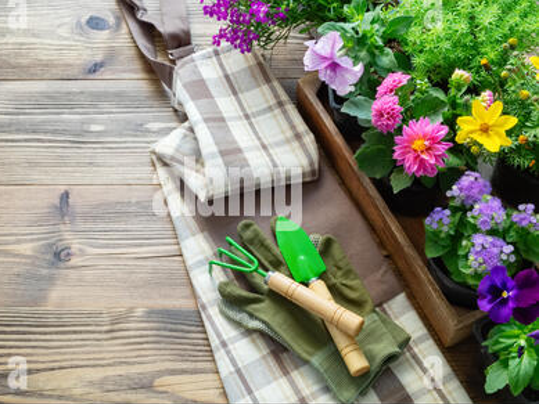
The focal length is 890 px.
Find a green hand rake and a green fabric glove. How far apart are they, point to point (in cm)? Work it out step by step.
Green hand rake: pixel (291, 289), depth: about 99.5 cm
Green fabric glove: pixel (308, 324), depth: about 101.4 cm
Offset across the image: about 4.6 cm
Depth offset = 101.4 - 99.5 = 1.9 cm
Total distance = sqrt(offset across the image^2 + depth offset^2) = sqrt(4.6^2 + 1.9^2) = 5.0 cm
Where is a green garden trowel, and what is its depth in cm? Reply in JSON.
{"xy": [311, 277], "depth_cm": 103.0}
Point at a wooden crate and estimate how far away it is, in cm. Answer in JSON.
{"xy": [385, 220], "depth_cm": 104.6}
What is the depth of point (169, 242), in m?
1.103
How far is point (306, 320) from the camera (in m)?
1.017
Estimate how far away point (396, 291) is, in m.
1.043
